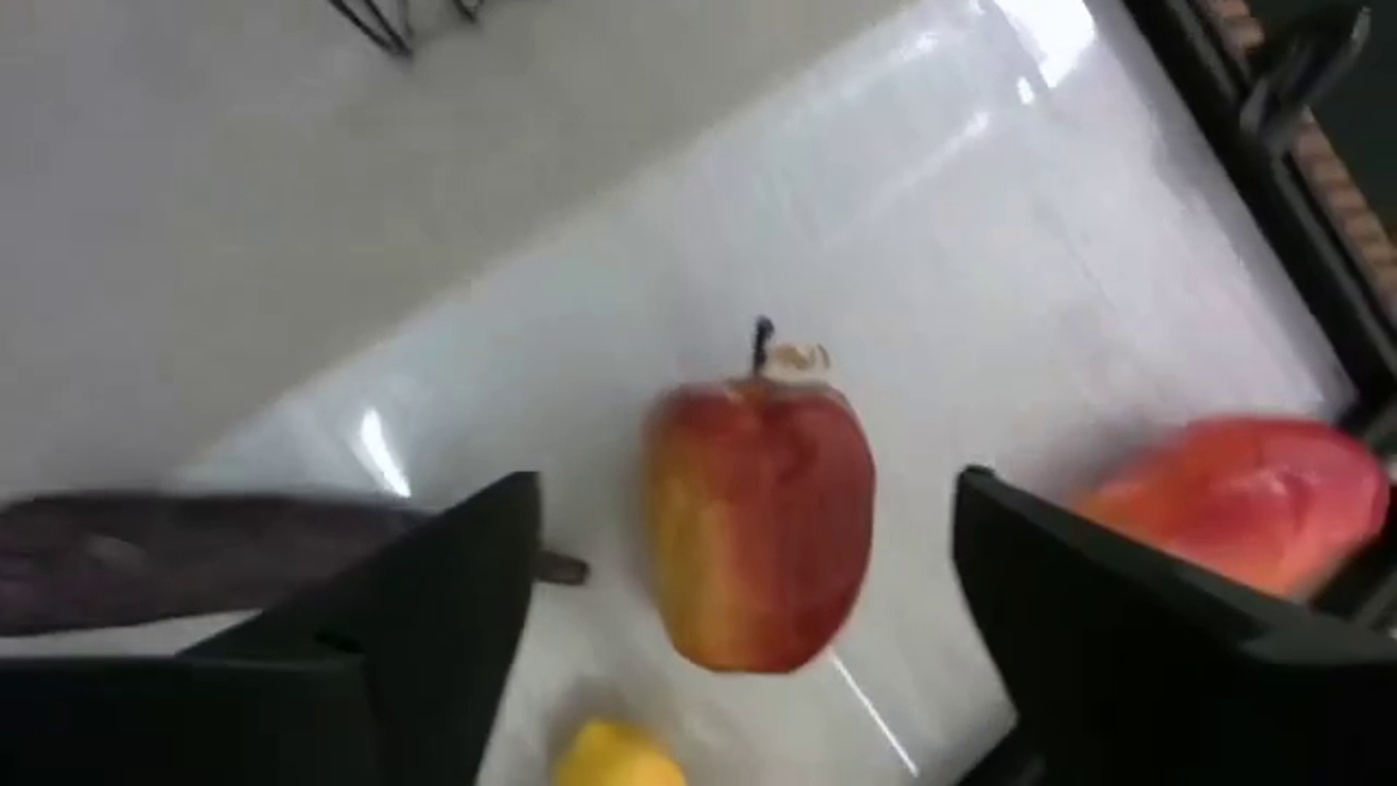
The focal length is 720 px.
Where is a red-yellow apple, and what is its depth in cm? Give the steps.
Position in the image: (758, 520)
Edges: (642, 495), (874, 495)
Apparent size = 874 - 642 = 232 px
Real size: about 6.2 cm
Depth = focal length * real size / apparent size = 720 * 6.2 / 232 = 19.2 cm
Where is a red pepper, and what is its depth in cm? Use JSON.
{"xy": [1234, 501], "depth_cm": 22.9}
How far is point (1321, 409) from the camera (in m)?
0.30
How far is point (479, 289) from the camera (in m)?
0.24
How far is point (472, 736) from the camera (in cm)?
8.3
